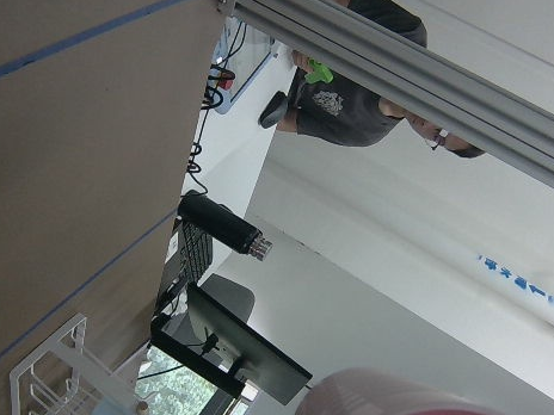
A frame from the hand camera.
<question>I want to know how far the spot at (119, 26) is from the camera. No need to be exact.</question>
<answer>Looks like 53 cm.</answer>
<question>Estimate, in the real 3D scene, the distance from the spot at (234, 169) to the spot at (119, 26). No need to be exact.</question>
<answer>Close to 94 cm.</answer>
<question>What's the distance to the spot at (191, 367) from the camera position? No need to be exact.</question>
<answer>Around 131 cm.</answer>
